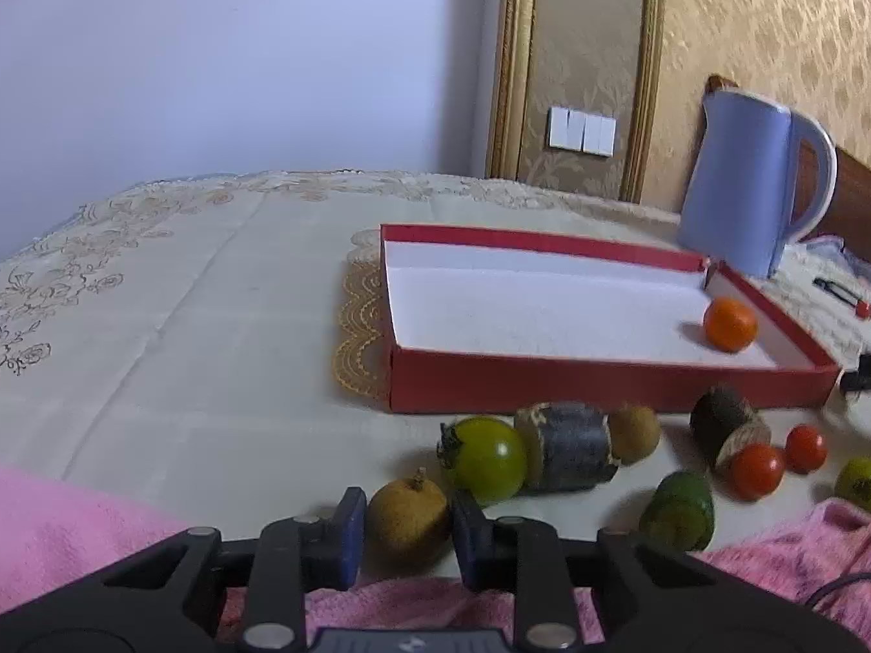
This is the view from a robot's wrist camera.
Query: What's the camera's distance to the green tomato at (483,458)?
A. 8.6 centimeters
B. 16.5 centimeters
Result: B.
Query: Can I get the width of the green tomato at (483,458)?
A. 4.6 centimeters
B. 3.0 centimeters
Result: B.
